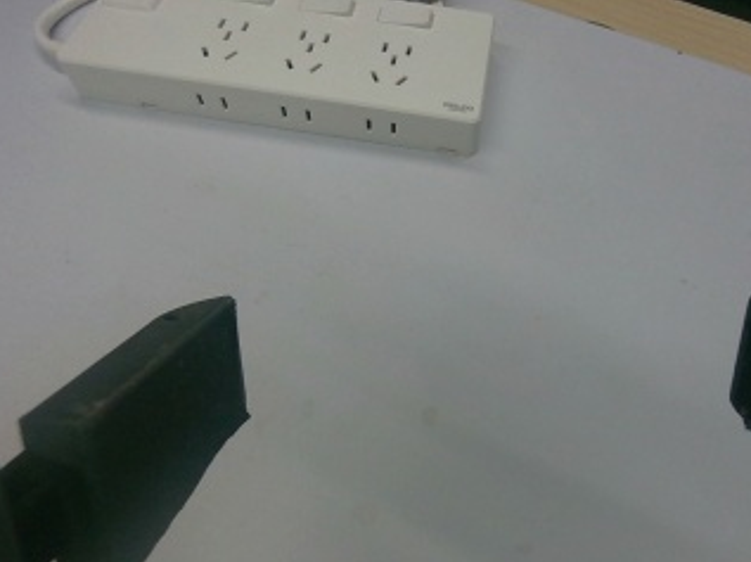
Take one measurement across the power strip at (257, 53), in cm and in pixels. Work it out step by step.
True size ≈ 21.1 cm
Endpoints: (75, 28), (483, 84)
Apparent size = √((483 − 75)² + (84 − 28)²) = 412 px
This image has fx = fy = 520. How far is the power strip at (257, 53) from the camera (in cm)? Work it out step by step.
Distance from the camera = focal length × true size ÷ apparent size = 520 × 21.1 ÷ 412 = 26.6 cm
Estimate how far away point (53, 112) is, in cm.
26.8
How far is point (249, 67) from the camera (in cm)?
25.5
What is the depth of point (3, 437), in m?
0.189
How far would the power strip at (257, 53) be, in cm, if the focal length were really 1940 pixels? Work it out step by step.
Distance from the camera = focal length × true size ÷ apparent size = 1940 × 21.1 ÷ 412 = 99.4 cm
